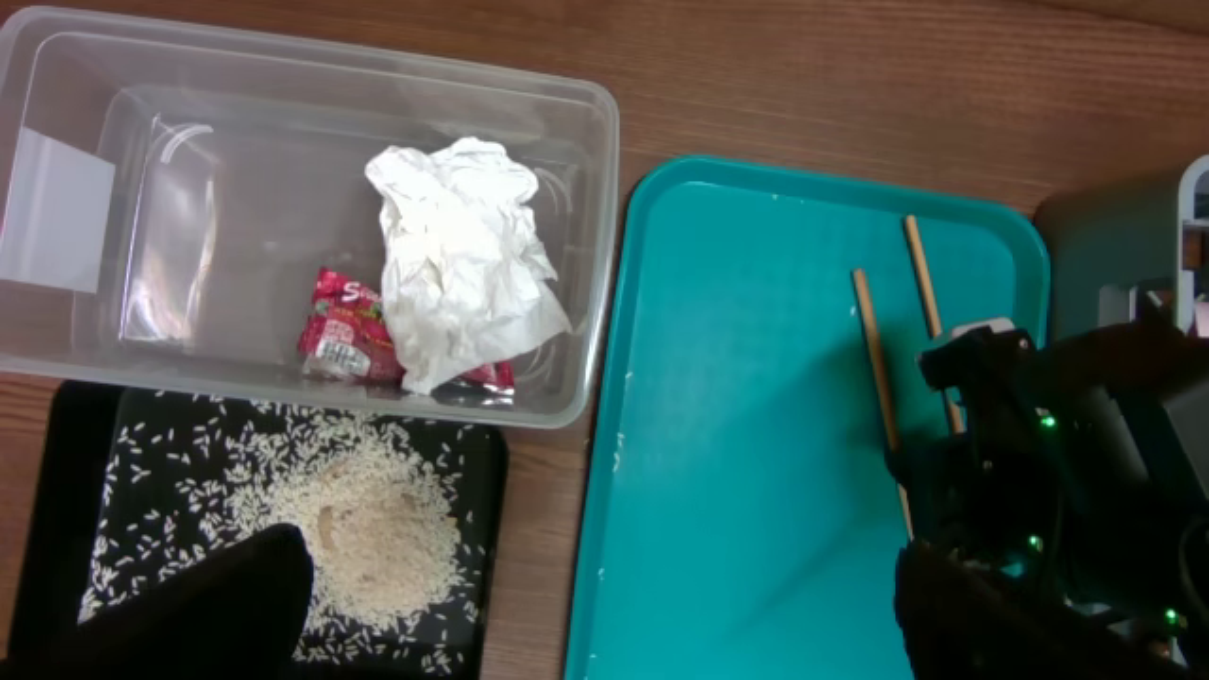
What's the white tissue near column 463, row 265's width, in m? 0.098 m
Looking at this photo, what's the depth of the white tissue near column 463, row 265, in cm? 37.4 cm.
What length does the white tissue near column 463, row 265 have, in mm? That's around 139 mm.
